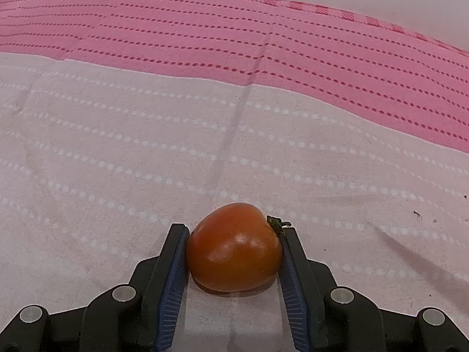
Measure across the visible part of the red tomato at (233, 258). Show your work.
Physical span ≈ 3.3 cm
Edges: (227, 204), (238, 293)
Apparent span = √((238 - 227)² + (293 - 204)²) = 90 px
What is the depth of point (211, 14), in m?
0.26
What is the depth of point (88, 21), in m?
0.25
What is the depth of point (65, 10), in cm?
27.1
